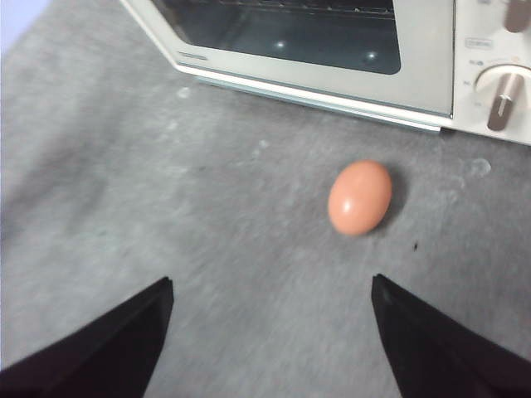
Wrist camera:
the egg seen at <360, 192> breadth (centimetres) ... 4
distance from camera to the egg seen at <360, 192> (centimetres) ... 27
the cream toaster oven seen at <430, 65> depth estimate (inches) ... 9
